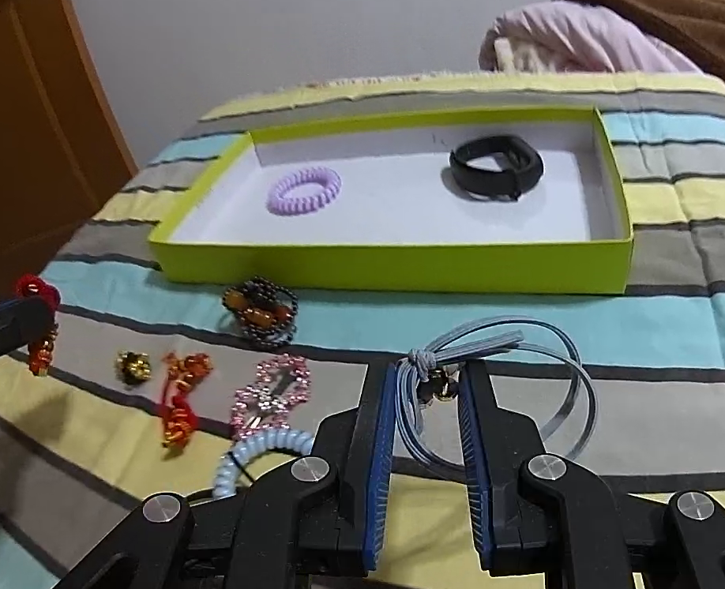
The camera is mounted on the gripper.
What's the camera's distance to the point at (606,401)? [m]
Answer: Maybe 0.18 m.
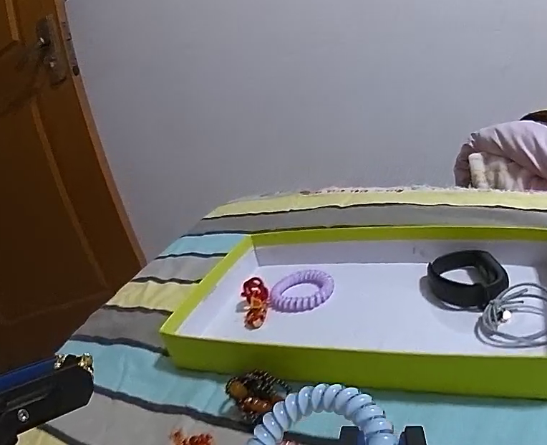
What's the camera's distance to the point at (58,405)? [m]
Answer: Maybe 0.16 m.
